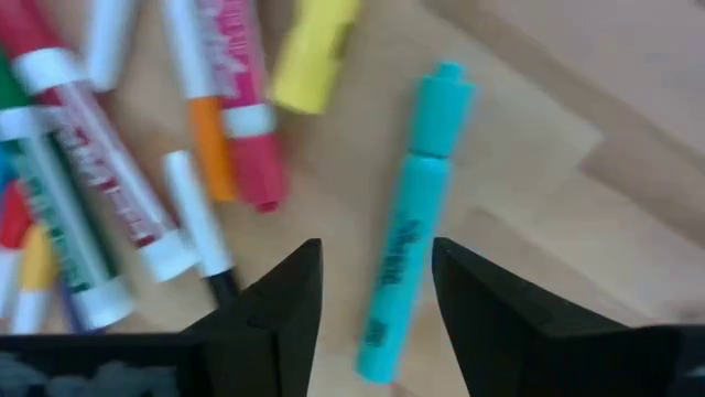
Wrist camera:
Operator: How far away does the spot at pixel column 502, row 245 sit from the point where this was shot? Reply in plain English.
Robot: The z-distance from the camera to the spot at pixel column 502, row 245 is 5.4 in.
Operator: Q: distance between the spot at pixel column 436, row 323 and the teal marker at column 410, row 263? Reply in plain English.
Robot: A straight line from the spot at pixel column 436, row 323 to the teal marker at column 410, row 263 would be 1.7 in long.
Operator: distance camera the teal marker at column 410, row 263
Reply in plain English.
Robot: Looking through the camera, the teal marker at column 410, row 263 is about 5.0 in away.
